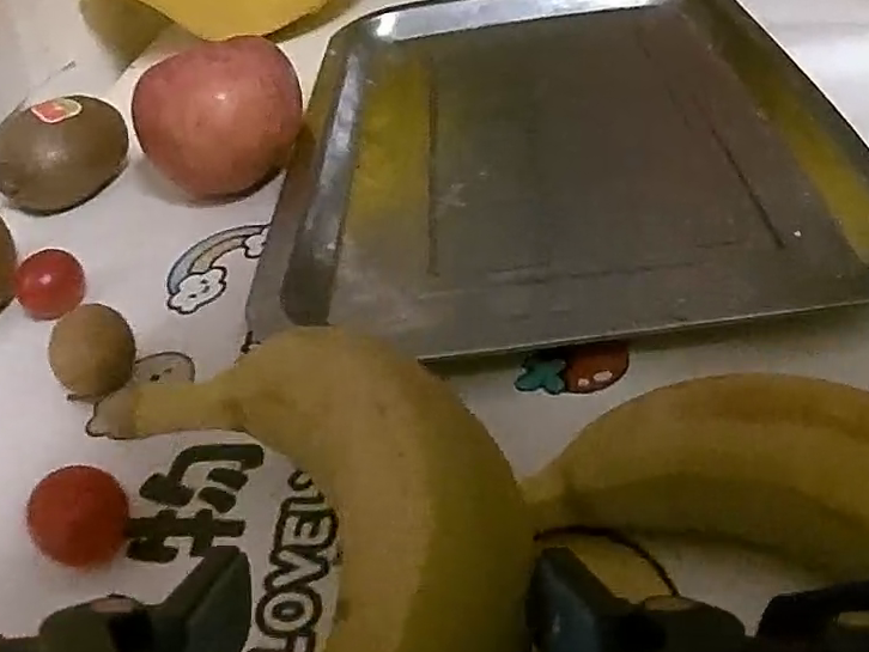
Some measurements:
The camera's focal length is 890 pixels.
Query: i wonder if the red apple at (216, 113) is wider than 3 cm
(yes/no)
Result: Yes
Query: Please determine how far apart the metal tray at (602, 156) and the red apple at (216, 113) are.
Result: 14.3 cm
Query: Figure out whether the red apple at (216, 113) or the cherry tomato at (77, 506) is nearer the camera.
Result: The cherry tomato
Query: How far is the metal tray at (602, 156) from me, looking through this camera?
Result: 31.6 cm
